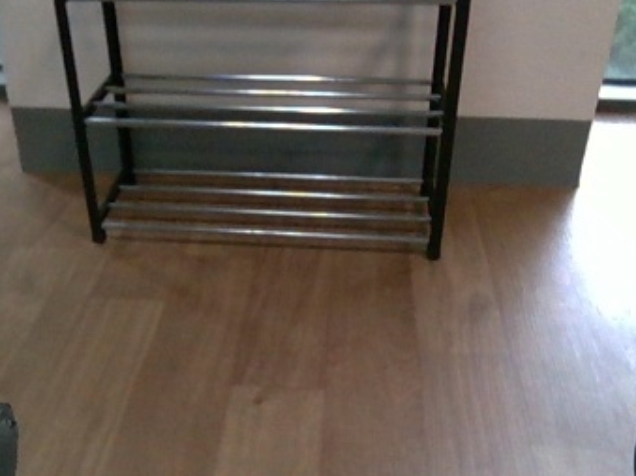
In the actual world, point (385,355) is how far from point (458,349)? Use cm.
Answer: That's roughly 8.7 cm.
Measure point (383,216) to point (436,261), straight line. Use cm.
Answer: Close to 11.8 cm.
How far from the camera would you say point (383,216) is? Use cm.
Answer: Estimated at 112.7 cm.
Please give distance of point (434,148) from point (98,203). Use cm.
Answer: Estimated: 54.7 cm.
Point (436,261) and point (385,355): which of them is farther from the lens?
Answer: Point (436,261).
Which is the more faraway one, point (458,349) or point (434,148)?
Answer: Point (434,148) is the farther one.
